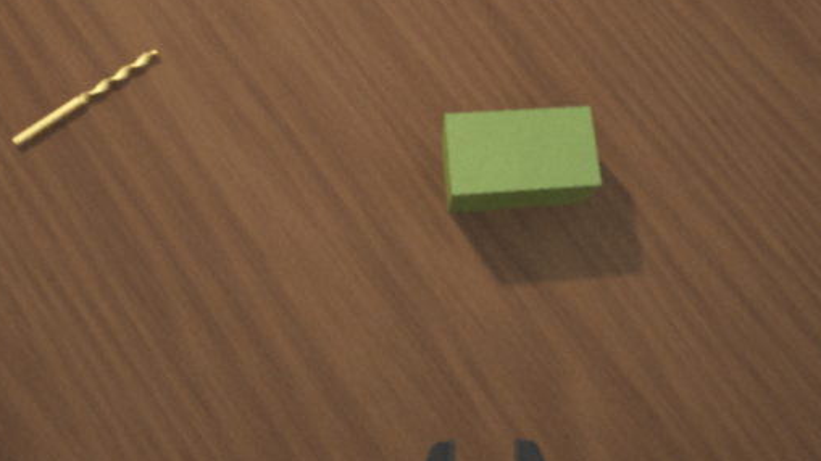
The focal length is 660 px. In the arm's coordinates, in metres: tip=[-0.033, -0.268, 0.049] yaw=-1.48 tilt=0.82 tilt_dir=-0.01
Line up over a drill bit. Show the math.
Drill bit: at (79, 102)
Where the gripper would land if it went straight down: (453, 414)
Offset right in the image ≈ -0.124 m
Offset up in the image ≈ 0.102 m
Image right, in the arm's axes = (cos(yaw), sin(yaw)) = (cos(-1.48), sin(-1.48)) = (0.091, -0.996)
Image up, in the arm's axes = (-sin(yaw), cos(yaw)) = (0.996, 0.091)
Move = offset right × image right + offset up × image up = -0.124 × (0.091, -0.996) + 0.102 × (0.996, 0.091) = (0.090, 0.133) m
Goal = tip + move = (-0.033, -0.268) + (0.090, 0.133) = (0.057, -0.135) m
Length of the move = √(0.090² + 0.133²) = 0.161 m
Lined up before moving (within 0.02 m)? 0.161 ≥ 0.02, so no
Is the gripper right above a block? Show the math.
Block: at (520, 158)
Where the gripper would land if it went straight down: (453, 414)
Offset right in the image ≈ 0.019 m
Offset up in the image ≈ 0.079 m
Image right, in the arm's axes = (cos(yaw), sin(yaw)) = (cos(-1.48), sin(-1.48)) = (0.091, -0.996)
Image up, in the arm's axes = (-sin(yaw), cos(yaw)) = (0.996, 0.091)
Move = offset right × image right + offset up × image up = 0.019 × (0.091, -0.996) + 0.079 × (0.996, 0.091) = (0.080, -0.012) m
Goal = tip + move = (-0.033, -0.268) + (0.080, -0.012) = (0.047, -0.280) m
Length of the move = √(0.080² + (-0.012)²) = 0.081 m
Lined up (within 0.02 m)? 0.081 ≥ 0.02, so no
